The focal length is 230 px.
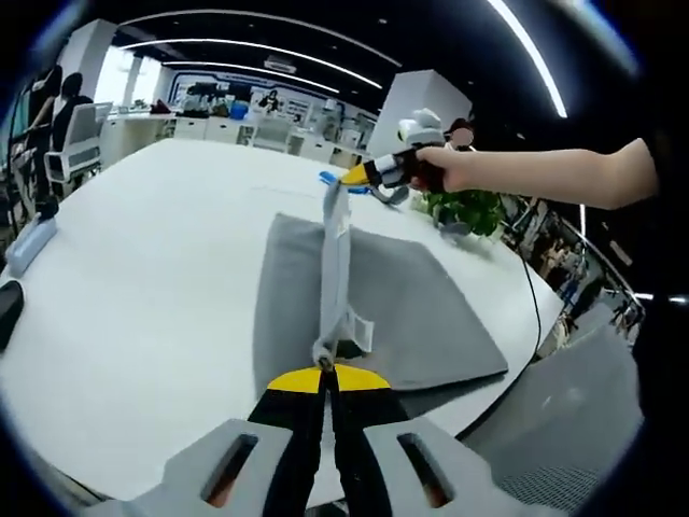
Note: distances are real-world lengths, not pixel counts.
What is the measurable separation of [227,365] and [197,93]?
6.656 meters

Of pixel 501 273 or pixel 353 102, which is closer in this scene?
pixel 501 273

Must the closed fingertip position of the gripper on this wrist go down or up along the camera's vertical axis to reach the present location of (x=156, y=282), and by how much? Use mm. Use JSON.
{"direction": "up", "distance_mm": 29}

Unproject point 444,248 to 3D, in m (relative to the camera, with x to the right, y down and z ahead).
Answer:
(0.325, -0.042, 0.630)

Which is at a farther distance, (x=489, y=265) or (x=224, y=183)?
(x=489, y=265)

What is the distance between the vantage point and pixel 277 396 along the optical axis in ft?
0.252

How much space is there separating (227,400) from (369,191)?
2.749 ft

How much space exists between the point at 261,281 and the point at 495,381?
0.354 metres

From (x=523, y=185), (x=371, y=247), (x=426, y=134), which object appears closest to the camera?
(x=523, y=185)

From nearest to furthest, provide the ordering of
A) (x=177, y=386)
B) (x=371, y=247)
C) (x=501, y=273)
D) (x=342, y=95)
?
(x=177, y=386) → (x=371, y=247) → (x=501, y=273) → (x=342, y=95)

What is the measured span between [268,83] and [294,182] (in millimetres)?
6139

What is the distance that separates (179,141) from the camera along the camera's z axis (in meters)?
0.720

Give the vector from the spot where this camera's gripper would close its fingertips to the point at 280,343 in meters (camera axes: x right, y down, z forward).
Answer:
(-0.049, 0.024, 0.073)

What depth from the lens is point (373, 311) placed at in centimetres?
28.0

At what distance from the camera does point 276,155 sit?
0.914 meters

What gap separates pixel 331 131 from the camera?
3.333m

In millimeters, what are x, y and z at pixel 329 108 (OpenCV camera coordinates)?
(-157, -4074, 5038)

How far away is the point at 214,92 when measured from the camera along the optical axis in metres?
3.983

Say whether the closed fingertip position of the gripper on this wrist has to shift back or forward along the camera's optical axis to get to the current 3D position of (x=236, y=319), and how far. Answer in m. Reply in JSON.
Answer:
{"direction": "forward", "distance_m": 0.075}

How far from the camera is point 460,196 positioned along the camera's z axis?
74.1 centimetres

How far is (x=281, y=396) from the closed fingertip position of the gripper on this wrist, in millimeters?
51

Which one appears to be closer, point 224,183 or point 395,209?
point 224,183

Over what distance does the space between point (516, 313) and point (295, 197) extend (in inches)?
25.64

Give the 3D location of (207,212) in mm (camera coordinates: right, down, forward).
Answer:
(-217, -84, 334)

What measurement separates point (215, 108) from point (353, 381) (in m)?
4.061

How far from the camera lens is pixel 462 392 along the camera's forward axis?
8.22 inches

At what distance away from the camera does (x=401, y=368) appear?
0.217 meters
